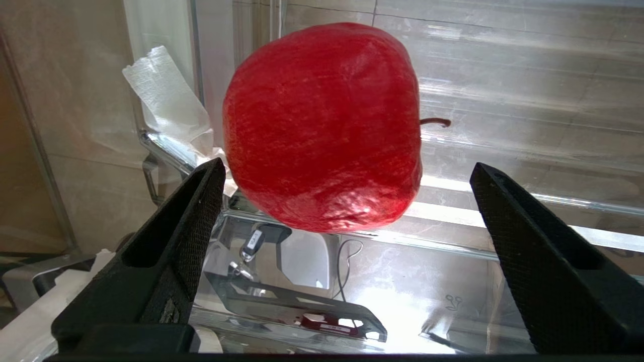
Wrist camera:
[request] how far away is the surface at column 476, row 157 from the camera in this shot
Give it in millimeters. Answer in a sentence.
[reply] From the viewpoint of this photo, the surface at column 476, row 157 is 964 mm away.
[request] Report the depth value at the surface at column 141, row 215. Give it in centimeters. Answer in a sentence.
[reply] Along the camera's viewing axis, the surface at column 141, row 215 is 128.8 cm out.
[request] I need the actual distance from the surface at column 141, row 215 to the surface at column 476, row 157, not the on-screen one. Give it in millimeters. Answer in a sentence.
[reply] Measured point to point, the surface at column 141, row 215 and the surface at column 476, row 157 are 1247 mm apart.
